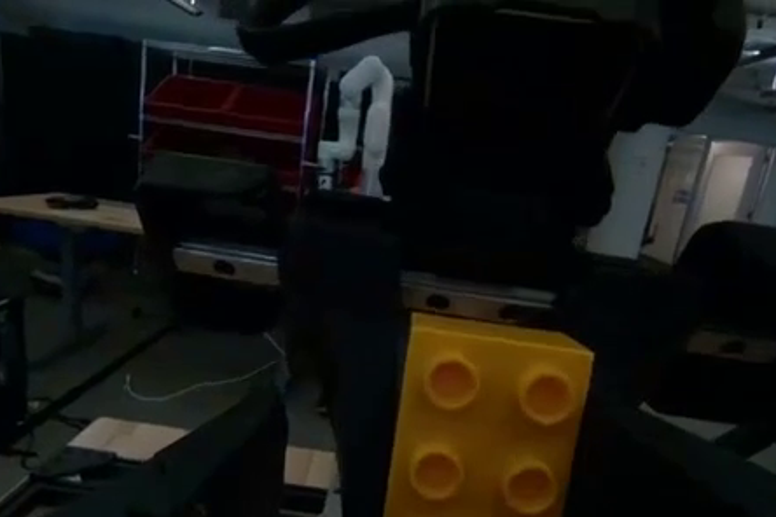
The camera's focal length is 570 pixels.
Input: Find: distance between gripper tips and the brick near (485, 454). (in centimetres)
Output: About 1.7 cm straight-line.
